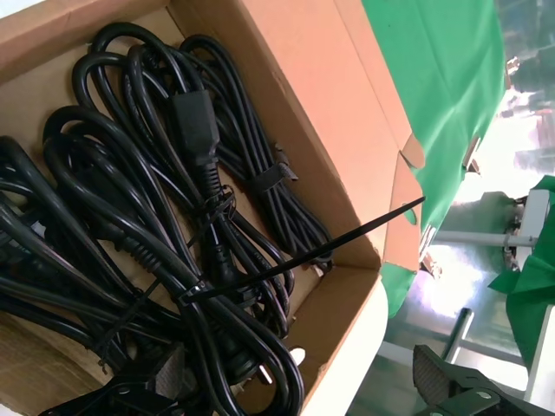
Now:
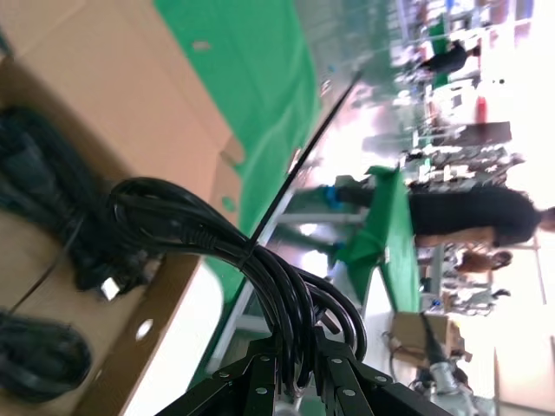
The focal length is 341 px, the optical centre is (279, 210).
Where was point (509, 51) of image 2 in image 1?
out of view
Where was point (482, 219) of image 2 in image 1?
out of view
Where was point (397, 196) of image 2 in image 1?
out of view
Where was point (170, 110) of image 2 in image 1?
[347, 64]
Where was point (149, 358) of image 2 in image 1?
[312, 392]
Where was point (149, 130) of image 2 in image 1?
[328, 78]
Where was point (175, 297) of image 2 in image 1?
[345, 309]
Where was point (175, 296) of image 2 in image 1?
[345, 308]
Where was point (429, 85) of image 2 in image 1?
out of view
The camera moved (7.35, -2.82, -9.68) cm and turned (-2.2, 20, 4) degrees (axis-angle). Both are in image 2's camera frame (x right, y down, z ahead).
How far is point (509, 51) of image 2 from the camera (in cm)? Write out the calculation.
Match in image 1: out of view, so can't triangulate
Depth: about 528.4 cm
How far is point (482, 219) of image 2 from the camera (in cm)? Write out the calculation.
Match in image 1: out of view, so can't triangulate
Depth: about 172.7 cm
